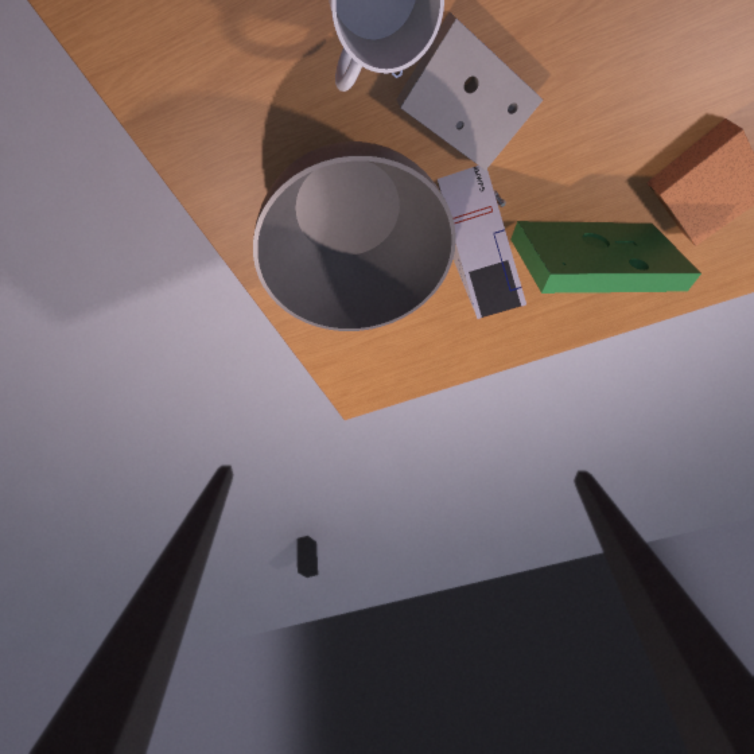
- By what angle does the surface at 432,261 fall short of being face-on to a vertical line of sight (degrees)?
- ~79°
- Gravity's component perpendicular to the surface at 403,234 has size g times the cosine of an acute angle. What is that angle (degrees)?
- ~50°
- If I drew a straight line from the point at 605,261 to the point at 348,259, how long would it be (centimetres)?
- ~31.0 centimetres
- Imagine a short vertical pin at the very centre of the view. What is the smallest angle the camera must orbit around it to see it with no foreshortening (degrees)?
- ~39°
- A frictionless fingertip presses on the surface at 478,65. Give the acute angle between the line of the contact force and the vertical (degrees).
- ~0°
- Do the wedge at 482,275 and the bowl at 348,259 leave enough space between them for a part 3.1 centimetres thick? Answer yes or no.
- no
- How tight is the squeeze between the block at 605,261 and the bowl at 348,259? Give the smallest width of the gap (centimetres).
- ~11.3 centimetres
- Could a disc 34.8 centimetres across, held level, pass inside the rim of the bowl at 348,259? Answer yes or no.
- no
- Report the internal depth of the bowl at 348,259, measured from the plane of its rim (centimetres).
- ~9.4 centimetres
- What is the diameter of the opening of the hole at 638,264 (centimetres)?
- ~2.3 centimetres
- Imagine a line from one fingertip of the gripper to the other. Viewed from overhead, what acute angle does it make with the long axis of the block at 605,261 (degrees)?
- ~4°
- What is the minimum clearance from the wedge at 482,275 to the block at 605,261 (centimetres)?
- ~2.7 centimetres
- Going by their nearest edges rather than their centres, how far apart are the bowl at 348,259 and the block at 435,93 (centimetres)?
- ~3.6 centimetres
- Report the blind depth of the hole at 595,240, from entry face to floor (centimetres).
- ~0.5 centimetres
